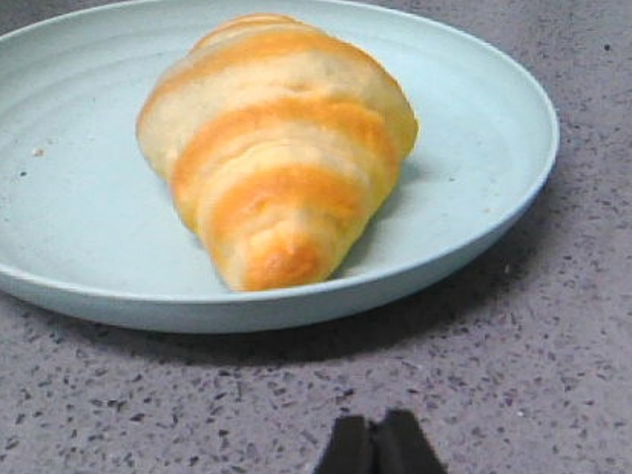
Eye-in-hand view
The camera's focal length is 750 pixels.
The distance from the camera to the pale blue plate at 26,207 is 243 mm.
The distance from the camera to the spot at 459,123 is 282 mm.
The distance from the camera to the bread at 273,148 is 222 mm.
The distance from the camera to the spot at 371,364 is 190 mm.
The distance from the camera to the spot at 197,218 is 220 mm.
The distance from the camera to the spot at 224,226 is 211 mm.
